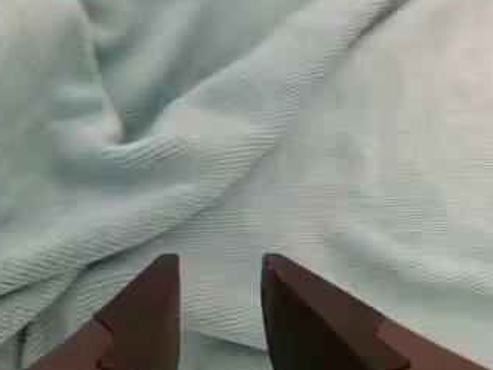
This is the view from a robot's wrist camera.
[request] how much left or right till im lined up with the cloth at x=355, y=94
(A) 6.4 cm left (B) 6.4 cm right
[reply] (B) 6.4 cm right
[request] So how far away from us is the cloth at x=355, y=94 in this picture?
(A) 7.1 cm (B) 12.2 cm (C) 21.0 cm
[reply] (C) 21.0 cm
